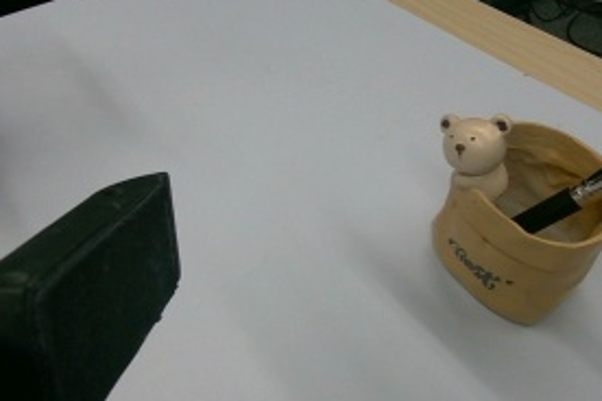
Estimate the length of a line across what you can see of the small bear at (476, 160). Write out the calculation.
Real size ≈ 3.0 cm
Edge pixels: (476, 118), (476, 186)
Size in the image = 186 − 118 = 68 px
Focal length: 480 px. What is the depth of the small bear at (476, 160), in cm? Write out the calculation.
Depth = focal length × real size ÷ size in the image = 480 × 3.0 ÷ 68 = 21.2 cm
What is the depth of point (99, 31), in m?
0.453
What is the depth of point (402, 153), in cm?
33.6
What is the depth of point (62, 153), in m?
0.340
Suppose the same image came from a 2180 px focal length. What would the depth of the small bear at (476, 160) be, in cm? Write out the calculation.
Depth = focal length × real size ÷ size in the image = 2180 × 3.0 ÷ 68 = 96.2 cm
